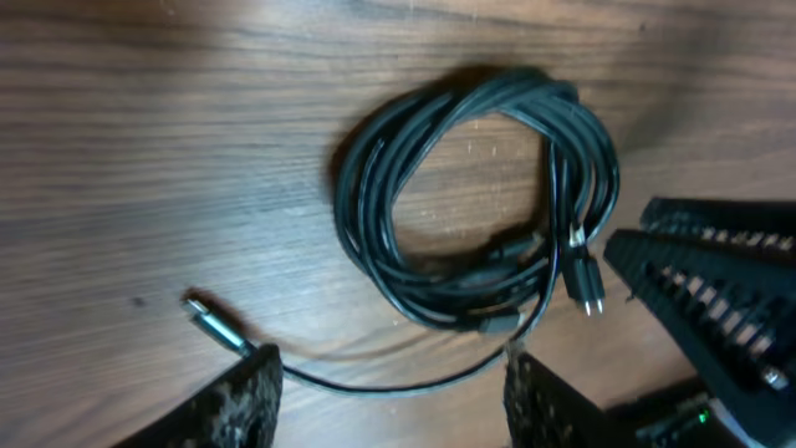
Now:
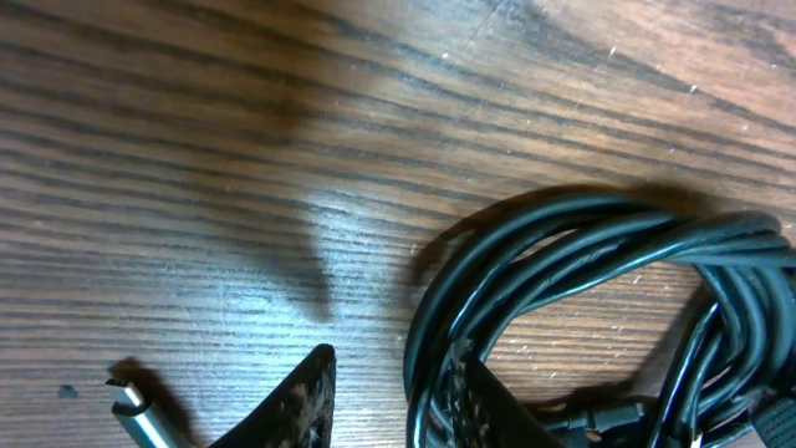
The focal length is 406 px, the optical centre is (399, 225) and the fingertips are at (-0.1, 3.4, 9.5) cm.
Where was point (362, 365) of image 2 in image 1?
[324, 249]
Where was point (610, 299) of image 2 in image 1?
[481, 168]
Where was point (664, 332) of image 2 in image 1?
[533, 186]
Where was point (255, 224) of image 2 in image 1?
[227, 164]
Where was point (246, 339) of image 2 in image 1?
[243, 244]
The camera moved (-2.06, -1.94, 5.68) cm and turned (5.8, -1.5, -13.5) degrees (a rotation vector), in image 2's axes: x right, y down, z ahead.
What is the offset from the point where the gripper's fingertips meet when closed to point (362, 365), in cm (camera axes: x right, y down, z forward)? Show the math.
In image 1: (324, 249)
Lens distortion: small
Corrected for the turn = (324, 249) rotated by (-5.8, 1.5, 13.5) degrees = (326, 273)
Disparity in y = 273 - 365 = -92 px
Pixels from centre = 273 - 225 = 48 px
Depth = (focal length * move down - pixels from centre * move ahead) / disparity = (406 * (-1.94) - 48 * 5.68) / (-92) = (-787.64 - 272.64) / (-92) = -1060.28 / (-92) = 11.5 cm
Right of the camera = (x - centre x) * depth / focal length = (362 - 399) * 11.5 / 406 = -1.0 cm
Down from the camera = (y - centre y) * depth / focal length = (365 - 225) * 11.5 / 406 = 4.0 cm
From the fingertips = (right, down, depth) - fingertips = (-1.0, 4.0, 11.5) - (-0.1, 3.4, 9.5) = (-0.9, 0.6, 2.0) cm
Between the fingers? maybe
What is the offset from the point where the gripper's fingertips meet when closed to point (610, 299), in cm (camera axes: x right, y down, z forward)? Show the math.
In image 1: (481, 168)
Lens distortion: small
Corrected for the turn = (481, 168) rotated by (-5.8, 1.5, 13.5) degrees = (498, 231)
Disparity in x = 498 - 610 = -112 px
Pixels from centre = 498 - 399 = 99 px
Depth = (focal length * move right - pixels from centre * move ahead) / disparity = (406 * (-2.06) - 99 * 5.68) / (-112) = (-836.36 - 562.32) / (-112) = -1398.68 / (-112) = 12.5 cm
Right of the camera = (x - centre x) * depth / focal length = (610 - 399) * 12.5 / 406 = 6.5 cm
Down from the camera = (y - centre y) * depth / focal length = (299 - 225) * 12.5 / 406 = 2.3 cm
From the fingertips = (right, down, depth) - fingertips = (6.5, 2.3, 12.5) - (-0.1, 3.4, 9.5) = (6.6, -1.1, 3.0) cm
Between the fingers? no
